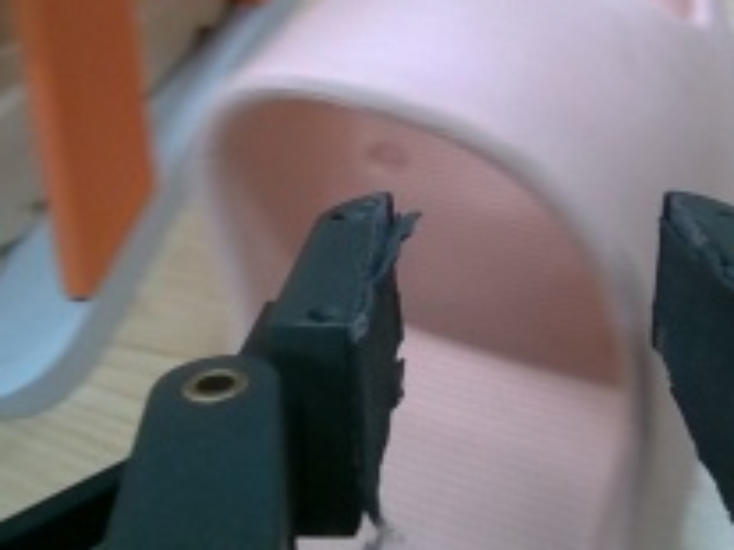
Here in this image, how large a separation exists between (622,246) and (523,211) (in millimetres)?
61

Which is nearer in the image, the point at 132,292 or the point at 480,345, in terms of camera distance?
the point at 480,345

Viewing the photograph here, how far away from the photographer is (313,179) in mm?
180

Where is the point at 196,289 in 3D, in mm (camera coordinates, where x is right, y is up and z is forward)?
(-45, -3, 216)

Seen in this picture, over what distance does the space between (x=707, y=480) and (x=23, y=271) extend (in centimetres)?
18.0

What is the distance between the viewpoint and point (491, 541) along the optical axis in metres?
0.161

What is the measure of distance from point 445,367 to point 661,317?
0.286ft

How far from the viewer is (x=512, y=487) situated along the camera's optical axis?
164mm

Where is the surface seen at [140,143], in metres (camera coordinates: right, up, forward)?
(-0.059, 0.035, 0.210)

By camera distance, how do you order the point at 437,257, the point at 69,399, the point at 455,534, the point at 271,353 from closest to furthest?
1. the point at 271,353
2. the point at 455,534
3. the point at 437,257
4. the point at 69,399

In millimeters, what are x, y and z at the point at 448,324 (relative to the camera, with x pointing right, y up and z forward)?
(20, -12, 184)

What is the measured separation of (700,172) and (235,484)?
0.427 ft

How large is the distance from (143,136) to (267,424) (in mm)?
160

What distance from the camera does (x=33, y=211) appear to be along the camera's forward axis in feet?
0.739

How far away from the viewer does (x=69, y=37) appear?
183mm

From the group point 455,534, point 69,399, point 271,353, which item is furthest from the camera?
point 69,399

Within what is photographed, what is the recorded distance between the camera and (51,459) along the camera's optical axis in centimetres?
20.4

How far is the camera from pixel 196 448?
0.065 metres

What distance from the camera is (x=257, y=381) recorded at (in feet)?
0.239

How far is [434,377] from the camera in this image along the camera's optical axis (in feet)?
0.594

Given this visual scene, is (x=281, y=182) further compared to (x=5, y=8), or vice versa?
(x=5, y=8)

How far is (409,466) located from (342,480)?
3.94 inches

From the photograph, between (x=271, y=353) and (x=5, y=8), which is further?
(x=5, y=8)
